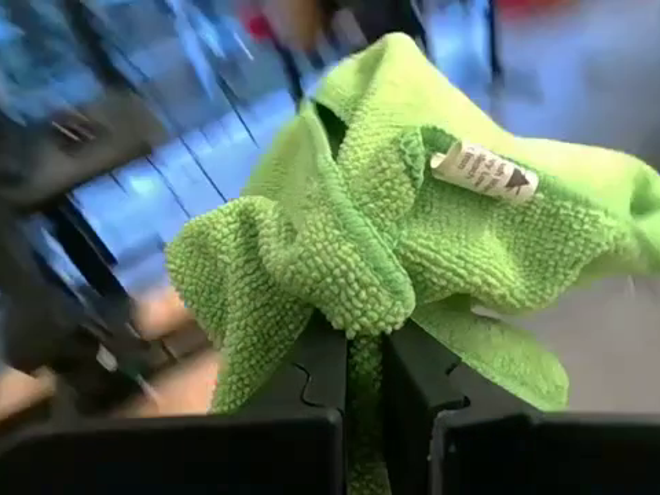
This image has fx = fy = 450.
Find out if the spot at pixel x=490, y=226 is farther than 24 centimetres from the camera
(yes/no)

no

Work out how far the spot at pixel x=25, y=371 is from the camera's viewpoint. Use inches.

The depth of the spot at pixel x=25, y=371 is 18.2 inches.

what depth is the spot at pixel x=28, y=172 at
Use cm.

From the lens, the spot at pixel x=28, y=172 is about 85.0 centimetres away.

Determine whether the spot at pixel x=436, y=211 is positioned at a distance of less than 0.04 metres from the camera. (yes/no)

no

